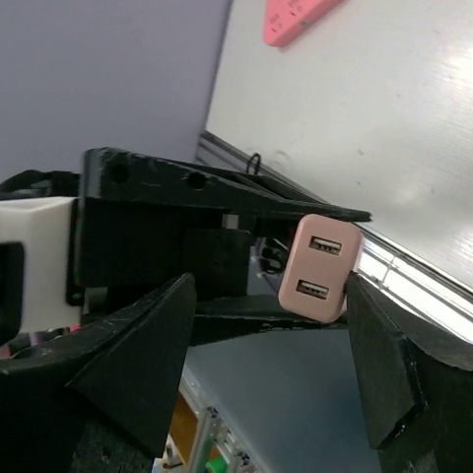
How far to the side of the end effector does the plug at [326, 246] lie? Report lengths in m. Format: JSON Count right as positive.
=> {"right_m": 0.022}
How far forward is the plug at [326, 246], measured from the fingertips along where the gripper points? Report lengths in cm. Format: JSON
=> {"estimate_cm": 1.2}
